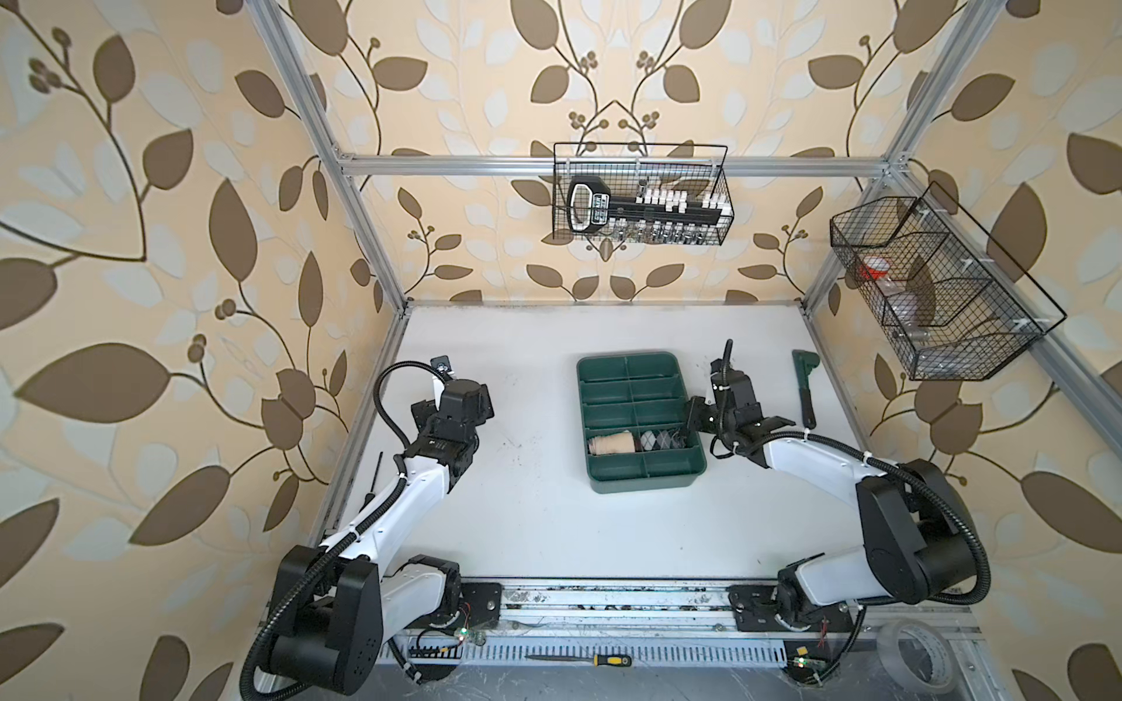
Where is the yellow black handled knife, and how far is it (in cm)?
(612, 659), 69.7 cm
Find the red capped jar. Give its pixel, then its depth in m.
(875, 267), 0.820 m
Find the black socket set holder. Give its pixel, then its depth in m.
(591, 205), 0.849 m
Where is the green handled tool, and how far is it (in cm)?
(803, 361), 108.1 cm
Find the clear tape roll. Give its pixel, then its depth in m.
(917, 656), 0.709 m
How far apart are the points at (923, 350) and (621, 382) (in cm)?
54.3
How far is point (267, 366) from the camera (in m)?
0.759
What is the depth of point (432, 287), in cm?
122.3
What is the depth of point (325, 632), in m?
0.415
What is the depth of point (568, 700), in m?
0.676
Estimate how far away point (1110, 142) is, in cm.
55.9
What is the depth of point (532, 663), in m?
0.706
